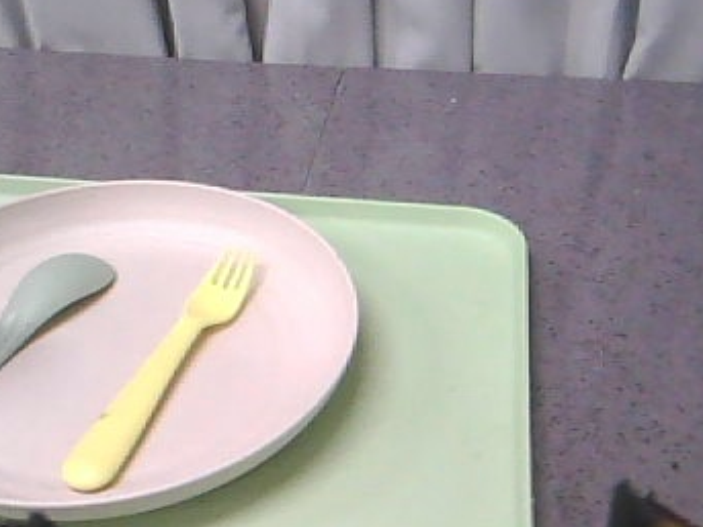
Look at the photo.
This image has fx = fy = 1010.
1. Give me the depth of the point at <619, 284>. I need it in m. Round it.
0.52 m
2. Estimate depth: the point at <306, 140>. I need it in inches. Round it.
25 in
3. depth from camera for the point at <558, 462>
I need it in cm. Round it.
42 cm
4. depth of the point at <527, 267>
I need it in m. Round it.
0.53 m
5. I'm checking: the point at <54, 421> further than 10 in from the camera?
yes
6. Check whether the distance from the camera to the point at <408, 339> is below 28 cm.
no
